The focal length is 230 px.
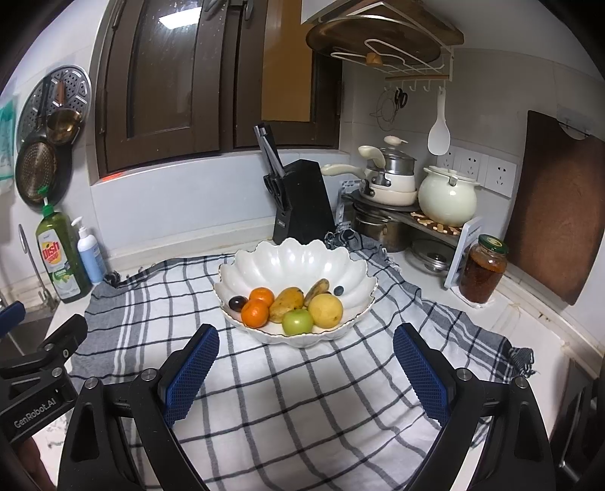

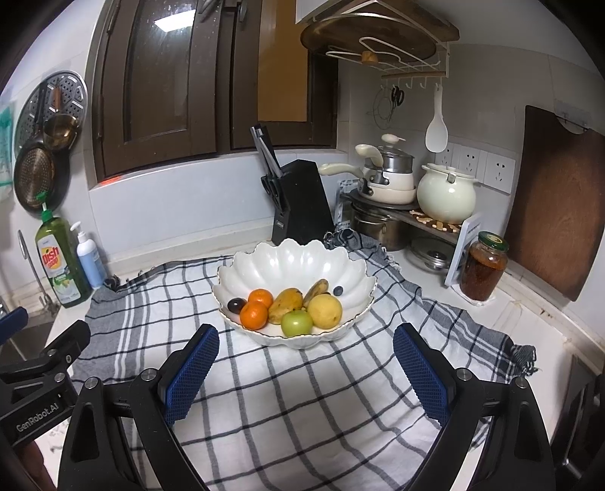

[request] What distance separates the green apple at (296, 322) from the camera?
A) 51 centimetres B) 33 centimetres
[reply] B) 33 centimetres
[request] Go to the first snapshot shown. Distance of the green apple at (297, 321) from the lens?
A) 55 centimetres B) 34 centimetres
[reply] B) 34 centimetres
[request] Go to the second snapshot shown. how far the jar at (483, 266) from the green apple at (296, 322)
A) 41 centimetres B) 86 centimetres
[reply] A) 41 centimetres
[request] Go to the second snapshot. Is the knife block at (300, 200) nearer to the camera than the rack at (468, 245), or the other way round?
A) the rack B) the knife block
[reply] A) the rack
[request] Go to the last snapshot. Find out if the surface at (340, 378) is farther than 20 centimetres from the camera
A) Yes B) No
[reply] A) Yes
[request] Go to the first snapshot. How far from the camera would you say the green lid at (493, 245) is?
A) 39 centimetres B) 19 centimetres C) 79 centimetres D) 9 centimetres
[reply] A) 39 centimetres
